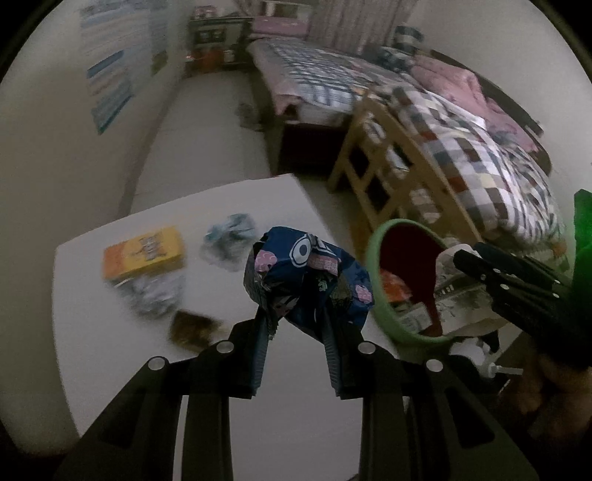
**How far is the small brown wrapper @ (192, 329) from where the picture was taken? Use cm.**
25.9 centimetres

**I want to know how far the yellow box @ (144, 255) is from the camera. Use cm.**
27.4 centimetres

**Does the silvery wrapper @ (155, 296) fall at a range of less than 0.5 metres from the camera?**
yep

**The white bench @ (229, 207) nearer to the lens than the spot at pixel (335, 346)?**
nope

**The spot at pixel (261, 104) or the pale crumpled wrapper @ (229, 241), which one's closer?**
the pale crumpled wrapper @ (229, 241)

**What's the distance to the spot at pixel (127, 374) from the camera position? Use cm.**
21.4 centimetres

